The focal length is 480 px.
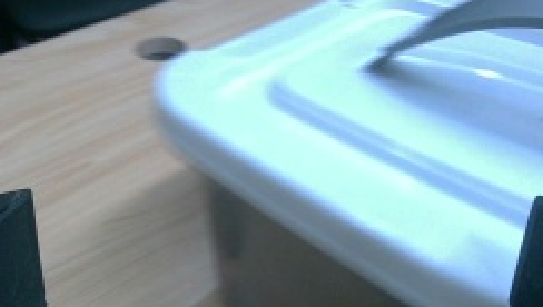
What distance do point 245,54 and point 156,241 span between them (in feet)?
0.446

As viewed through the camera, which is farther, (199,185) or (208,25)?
(208,25)

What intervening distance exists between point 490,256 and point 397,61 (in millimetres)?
127

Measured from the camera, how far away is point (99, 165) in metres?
0.336

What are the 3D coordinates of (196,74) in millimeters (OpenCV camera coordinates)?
(-31, -32, 198)

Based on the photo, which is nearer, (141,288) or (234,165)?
(234,165)

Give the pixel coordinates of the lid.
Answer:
(428,127)

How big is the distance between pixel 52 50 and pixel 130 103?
12.5cm

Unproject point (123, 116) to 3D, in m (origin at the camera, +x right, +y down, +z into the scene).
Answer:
(-0.119, -0.029, 0.382)

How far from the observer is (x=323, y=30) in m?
0.237

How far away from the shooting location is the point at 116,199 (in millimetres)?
313

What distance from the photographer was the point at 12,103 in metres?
0.386

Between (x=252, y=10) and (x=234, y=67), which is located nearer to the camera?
(x=234, y=67)

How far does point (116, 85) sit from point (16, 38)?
2.210 ft

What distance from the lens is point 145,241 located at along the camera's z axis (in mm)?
287

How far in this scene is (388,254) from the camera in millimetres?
139

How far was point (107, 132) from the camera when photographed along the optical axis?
36.6 centimetres

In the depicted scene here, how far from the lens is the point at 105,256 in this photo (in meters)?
0.275
